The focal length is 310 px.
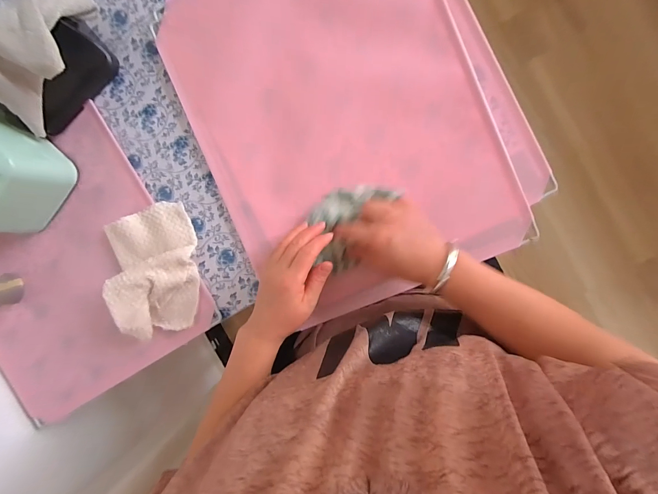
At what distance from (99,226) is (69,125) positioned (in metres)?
0.14

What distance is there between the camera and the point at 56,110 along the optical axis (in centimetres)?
40.9

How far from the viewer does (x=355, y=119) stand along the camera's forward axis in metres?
0.40

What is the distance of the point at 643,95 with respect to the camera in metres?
0.90

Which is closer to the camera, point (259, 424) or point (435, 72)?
point (259, 424)

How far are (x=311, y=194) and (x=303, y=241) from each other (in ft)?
0.26

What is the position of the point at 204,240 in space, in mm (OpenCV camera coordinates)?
(-170, -9, 426)

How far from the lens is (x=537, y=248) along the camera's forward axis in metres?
0.89

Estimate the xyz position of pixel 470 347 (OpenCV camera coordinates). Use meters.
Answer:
(0.108, 0.076, 0.237)

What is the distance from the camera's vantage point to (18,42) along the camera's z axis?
326 mm

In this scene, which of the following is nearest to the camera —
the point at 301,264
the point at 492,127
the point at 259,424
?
the point at 259,424

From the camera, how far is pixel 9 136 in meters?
0.38

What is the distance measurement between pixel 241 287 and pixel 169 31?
345 millimetres

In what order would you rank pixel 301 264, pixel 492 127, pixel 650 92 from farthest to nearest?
1. pixel 650 92
2. pixel 492 127
3. pixel 301 264

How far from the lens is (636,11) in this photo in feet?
2.92

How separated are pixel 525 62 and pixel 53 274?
3.988 ft

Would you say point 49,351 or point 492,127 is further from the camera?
point 49,351

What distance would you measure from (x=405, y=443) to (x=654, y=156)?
4.062 feet

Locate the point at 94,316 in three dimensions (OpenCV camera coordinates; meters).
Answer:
(-0.340, 0.101, 0.453)

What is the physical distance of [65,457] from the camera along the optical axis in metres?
0.52

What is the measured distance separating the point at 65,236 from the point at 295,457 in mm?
452

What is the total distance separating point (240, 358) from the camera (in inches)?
13.78
